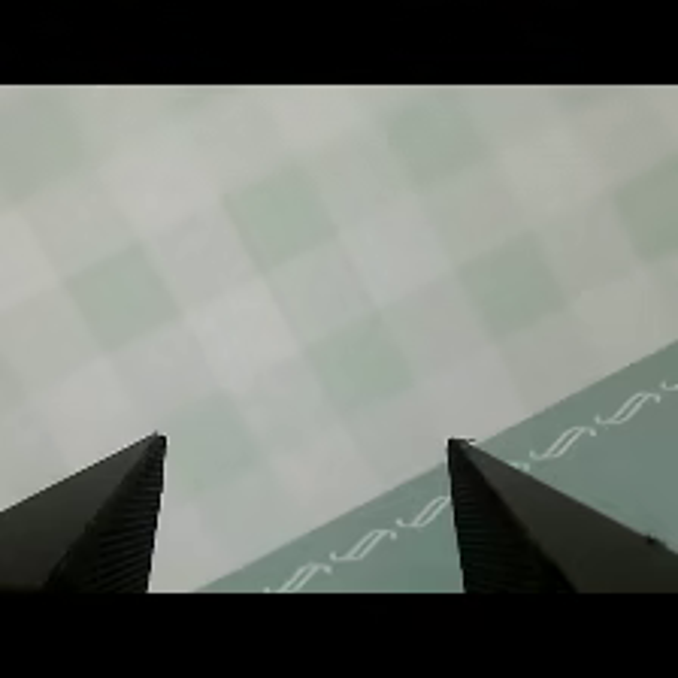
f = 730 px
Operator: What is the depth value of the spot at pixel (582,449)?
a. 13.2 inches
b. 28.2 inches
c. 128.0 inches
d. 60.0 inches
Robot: a.
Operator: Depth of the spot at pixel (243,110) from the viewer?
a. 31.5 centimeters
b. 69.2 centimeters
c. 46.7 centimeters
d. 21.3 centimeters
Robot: a.
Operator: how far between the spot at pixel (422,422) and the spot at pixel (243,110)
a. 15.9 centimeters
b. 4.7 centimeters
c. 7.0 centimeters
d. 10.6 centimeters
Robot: a.
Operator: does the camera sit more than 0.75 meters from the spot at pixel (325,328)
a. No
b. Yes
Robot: a.
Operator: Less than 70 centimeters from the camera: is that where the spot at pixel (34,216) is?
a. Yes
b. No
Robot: a.
